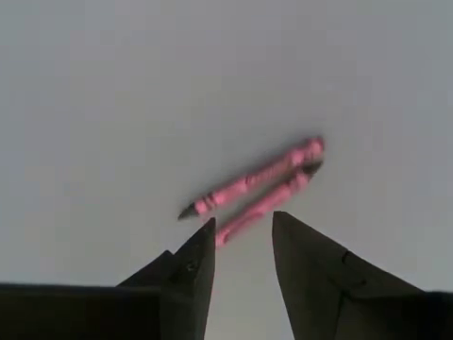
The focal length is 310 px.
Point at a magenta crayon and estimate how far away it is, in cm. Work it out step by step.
Location: (305, 154)
Opposite edges: (181, 213), (322, 145)
Size in pixels = sqrt((322 - 181)^2 + (213 - 145)^2) = 157 px
Physical size ≈ 9.3 cm
Distance = focal length * physical size / size in pixels = 310 * 9.3 / 157 = 18.4 cm
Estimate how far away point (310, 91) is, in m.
0.172
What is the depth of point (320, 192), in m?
0.186
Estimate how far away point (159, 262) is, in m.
0.070
